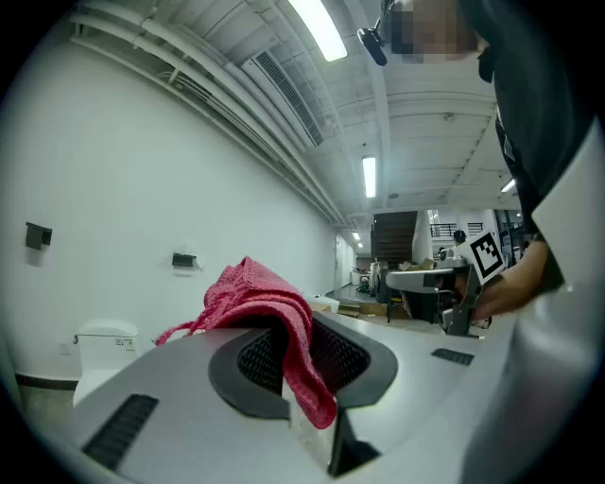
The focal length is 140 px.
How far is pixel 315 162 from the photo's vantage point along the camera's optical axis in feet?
7.041

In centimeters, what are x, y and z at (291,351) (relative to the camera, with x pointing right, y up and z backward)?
(-0.6, -7.3, -8.1)

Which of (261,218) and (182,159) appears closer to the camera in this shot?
(182,159)

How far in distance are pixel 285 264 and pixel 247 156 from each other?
157.1cm

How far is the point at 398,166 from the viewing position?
6.195 ft

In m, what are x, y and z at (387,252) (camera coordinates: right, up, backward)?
(2.599, -0.352, -3.885)

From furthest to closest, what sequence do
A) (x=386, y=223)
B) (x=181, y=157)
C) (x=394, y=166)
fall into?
(x=386, y=223) > (x=394, y=166) > (x=181, y=157)

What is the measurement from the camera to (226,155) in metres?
1.253

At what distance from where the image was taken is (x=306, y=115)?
118.8 centimetres

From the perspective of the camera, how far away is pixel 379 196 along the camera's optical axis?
2.755m

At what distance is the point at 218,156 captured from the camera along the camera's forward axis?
117.9 cm

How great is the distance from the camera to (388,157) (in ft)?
5.448

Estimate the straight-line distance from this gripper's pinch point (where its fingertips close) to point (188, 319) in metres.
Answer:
1.357

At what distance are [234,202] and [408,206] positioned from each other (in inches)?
143.01

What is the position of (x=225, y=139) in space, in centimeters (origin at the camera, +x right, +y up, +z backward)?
(-79.7, 108.4, -122.0)

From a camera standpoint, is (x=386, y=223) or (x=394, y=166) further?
(x=386, y=223)

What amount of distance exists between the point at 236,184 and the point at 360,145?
5.622 feet

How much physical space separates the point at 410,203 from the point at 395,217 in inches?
29.53

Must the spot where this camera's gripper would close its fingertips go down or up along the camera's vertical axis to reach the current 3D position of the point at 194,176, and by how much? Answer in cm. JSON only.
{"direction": "up", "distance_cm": 60.9}

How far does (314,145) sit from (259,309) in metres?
1.884

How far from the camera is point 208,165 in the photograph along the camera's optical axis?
109.2cm

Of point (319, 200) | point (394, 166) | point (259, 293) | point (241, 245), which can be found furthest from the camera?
point (319, 200)

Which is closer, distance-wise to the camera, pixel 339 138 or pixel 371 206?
pixel 339 138

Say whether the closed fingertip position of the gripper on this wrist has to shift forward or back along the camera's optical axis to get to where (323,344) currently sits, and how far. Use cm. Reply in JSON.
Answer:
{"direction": "back", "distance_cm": 2.8}

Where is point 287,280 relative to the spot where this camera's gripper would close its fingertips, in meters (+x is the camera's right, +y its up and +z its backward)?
(-0.207, -0.560, -2.063)

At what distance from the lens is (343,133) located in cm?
152.2

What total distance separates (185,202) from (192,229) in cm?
22.3
